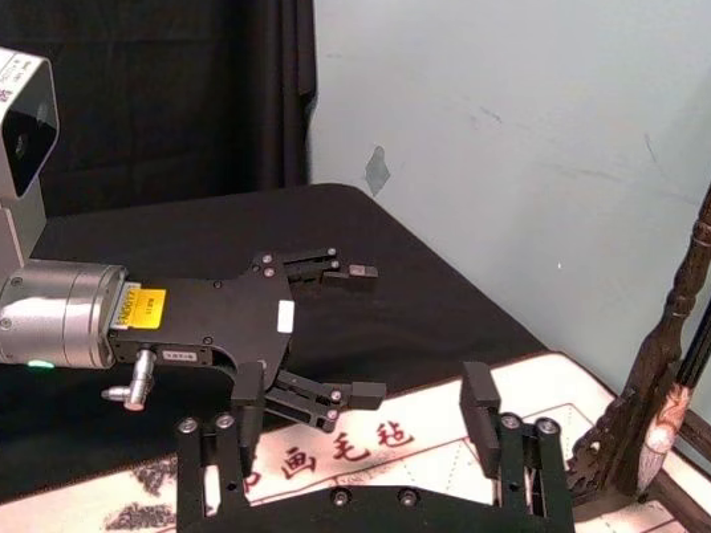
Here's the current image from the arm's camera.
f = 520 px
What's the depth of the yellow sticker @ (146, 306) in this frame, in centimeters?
About 29.1 cm

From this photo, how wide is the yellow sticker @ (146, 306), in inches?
About 0.9 in

